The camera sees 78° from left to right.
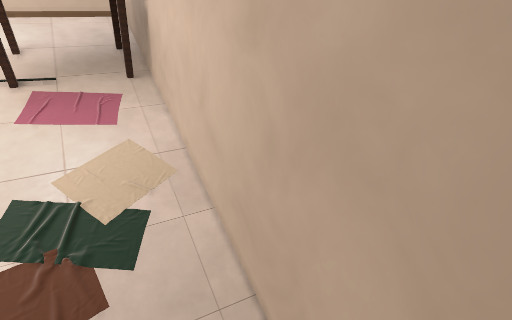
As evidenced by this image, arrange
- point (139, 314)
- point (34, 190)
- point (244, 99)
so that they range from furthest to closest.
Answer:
1. point (34, 190)
2. point (139, 314)
3. point (244, 99)

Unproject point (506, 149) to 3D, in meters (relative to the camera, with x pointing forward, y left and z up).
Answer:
(0.484, -0.383, 0.016)

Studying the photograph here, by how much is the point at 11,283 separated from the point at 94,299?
39.8cm

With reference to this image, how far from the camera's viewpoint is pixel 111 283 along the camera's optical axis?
1.57 meters

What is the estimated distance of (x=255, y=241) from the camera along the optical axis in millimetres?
1493

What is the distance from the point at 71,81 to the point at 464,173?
10.013 ft

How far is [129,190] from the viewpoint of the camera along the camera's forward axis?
6.555 ft

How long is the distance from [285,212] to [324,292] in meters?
0.30

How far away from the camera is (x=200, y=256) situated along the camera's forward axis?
1.75 m

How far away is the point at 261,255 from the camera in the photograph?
1.46m

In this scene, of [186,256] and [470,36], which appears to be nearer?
[470,36]

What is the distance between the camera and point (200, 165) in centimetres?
211.1

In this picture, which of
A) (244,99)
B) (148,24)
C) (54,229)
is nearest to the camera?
(244,99)

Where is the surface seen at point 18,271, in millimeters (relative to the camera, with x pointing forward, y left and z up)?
(1538, 1155, -542)

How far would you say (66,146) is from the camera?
86.30 inches

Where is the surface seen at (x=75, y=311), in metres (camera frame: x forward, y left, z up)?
(1.447, 0.825, -0.693)

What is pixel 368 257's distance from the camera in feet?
2.66

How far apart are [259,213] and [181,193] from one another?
828 millimetres

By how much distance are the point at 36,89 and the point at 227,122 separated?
2.04m

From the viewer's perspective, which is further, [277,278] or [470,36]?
[277,278]

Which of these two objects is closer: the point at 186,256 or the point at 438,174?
the point at 438,174

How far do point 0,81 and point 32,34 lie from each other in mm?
963

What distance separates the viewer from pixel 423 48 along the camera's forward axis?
57.0 cm
